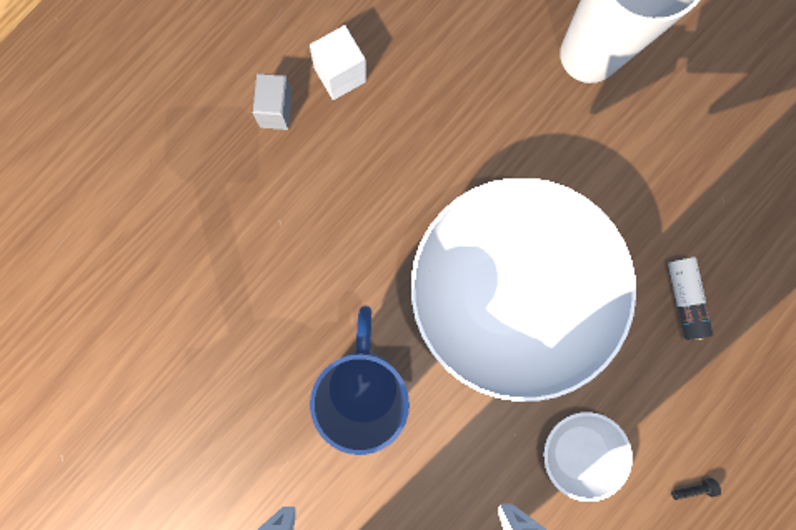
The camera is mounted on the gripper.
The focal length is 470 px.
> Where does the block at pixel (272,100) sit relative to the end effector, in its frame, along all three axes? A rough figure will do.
left 4 inches, up 7 inches and forward 12 inches
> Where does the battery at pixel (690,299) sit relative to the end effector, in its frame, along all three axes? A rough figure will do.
right 11 inches, up 0 inches and forward 10 inches
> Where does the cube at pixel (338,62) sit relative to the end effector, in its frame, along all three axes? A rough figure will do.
left 1 inch, up 8 inches and forward 12 inches
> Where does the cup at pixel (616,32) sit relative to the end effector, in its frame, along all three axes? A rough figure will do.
right 7 inches, up 8 inches and forward 10 inches
